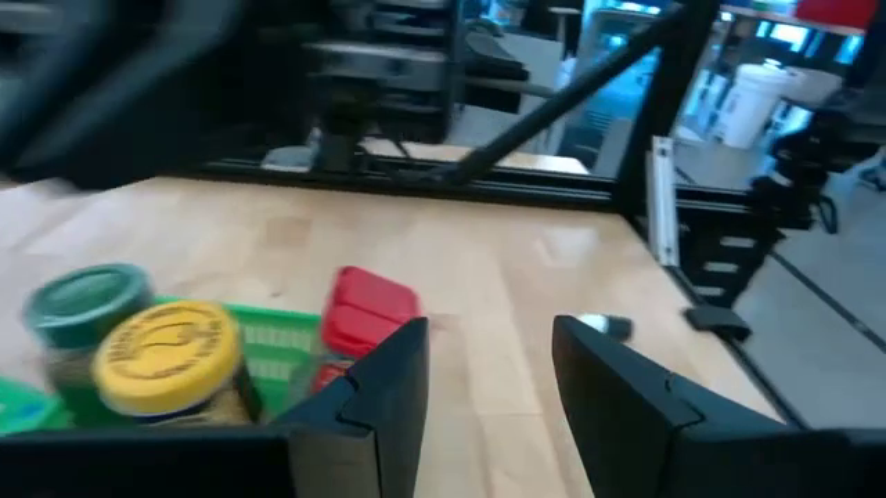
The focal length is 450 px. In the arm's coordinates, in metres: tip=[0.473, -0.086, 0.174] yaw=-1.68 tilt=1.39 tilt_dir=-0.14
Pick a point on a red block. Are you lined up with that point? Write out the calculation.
Red block: at (367, 307)
Spot straight below the gripper: below the picture
Error right in the picture ~ -0.039 m
Error up in the picture ~ 0.087 m
Picture right, in the arm's axes = (cos(yaw), sin(yaw)) = (cos(-1.68), sin(-1.68)) = (-0.109, -0.994)
Picture up, in the arm's axes = (-sin(yaw), cos(yaw)) = (0.994, -0.109)
Move = error right * picture right + error up * picture up = -0.039 * (-0.109, -0.994) + 0.087 * (0.994, -0.109) = (0.091, 0.029) m
Goal = tip + move = (0.473, -0.086) + (0.091, 0.029) = (0.564, -0.057) m
Length of the move = sqrt(0.091**2 + 0.029**2) = 0.096 m
Lined up (within 0.02 m)? 0.096 >= 0.02, so no
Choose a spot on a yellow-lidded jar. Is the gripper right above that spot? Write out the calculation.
Yellow-lidded jar: at (168, 358)
Spot straight below the gripper: below the picture
Error right in the picture ~ -0.106 m
Error up in the picture ~ 0.037 m
Picture right, in the arm's axes = (cos(yaw), sin(yaw)) = (cos(-1.68), sin(-1.68)) = (-0.109, -0.994)
Picture up, in the arm's axes = (-sin(yaw), cos(yaw)) = (0.994, -0.109)
Move = error right * picture right + error up * picture up = -0.106 * (-0.109, -0.994) + 0.037 * (0.994, -0.109) = (0.048, 0.101) m
Goal = tip + move = (0.473, -0.086) + (0.048, 0.101) = (0.521, 0.015) m
Length of the move = sqrt(0.048**2 + 0.101**2) = 0.112 m
Lined up (within 0.02 m)? 0.112 >= 0.02, so no
